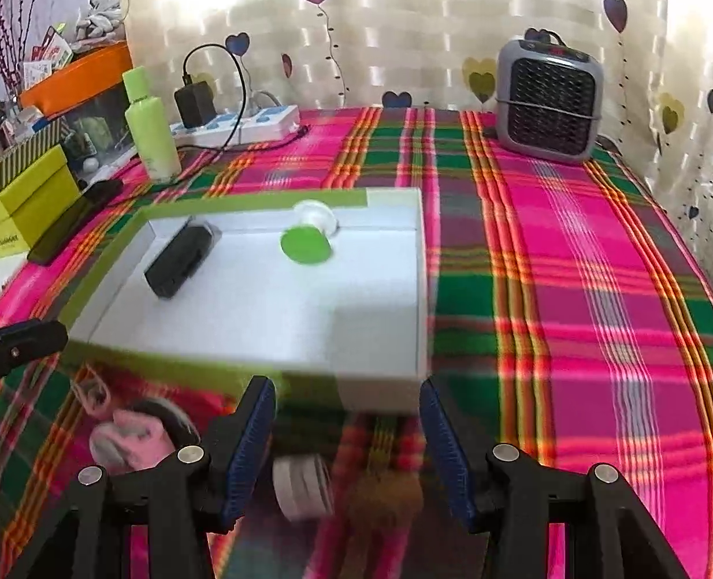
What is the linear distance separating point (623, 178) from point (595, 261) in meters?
0.197

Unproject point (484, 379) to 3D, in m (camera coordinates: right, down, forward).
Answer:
(0.067, 0.046, 0.172)

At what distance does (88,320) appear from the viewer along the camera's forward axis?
0.694 feet

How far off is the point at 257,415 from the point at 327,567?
0.281ft

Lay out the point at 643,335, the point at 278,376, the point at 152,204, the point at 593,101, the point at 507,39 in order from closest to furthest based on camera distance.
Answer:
1. the point at 278,376
2. the point at 643,335
3. the point at 593,101
4. the point at 152,204
5. the point at 507,39

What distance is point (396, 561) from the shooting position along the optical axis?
0.116 m

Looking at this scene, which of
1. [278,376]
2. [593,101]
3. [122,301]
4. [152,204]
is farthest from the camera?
[152,204]

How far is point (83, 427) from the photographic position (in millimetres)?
165

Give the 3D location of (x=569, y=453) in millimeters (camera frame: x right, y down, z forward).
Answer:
(104, 79, 137)

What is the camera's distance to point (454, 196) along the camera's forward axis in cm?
29.1

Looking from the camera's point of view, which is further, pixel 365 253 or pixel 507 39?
pixel 507 39

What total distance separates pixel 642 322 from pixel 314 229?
0.758 feet

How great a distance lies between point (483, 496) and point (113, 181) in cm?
51.9

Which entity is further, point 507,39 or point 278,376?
point 507,39

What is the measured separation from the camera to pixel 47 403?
0.176 meters

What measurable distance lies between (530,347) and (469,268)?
0.230 ft

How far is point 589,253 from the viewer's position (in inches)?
9.10

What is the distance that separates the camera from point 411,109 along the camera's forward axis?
1.537ft

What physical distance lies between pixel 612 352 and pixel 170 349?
0.275m

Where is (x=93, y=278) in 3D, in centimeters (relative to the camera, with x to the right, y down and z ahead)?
(-20.1, -0.9, 21.8)

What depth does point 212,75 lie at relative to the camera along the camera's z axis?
51.8cm

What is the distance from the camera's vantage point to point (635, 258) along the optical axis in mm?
224

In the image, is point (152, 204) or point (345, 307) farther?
point (152, 204)
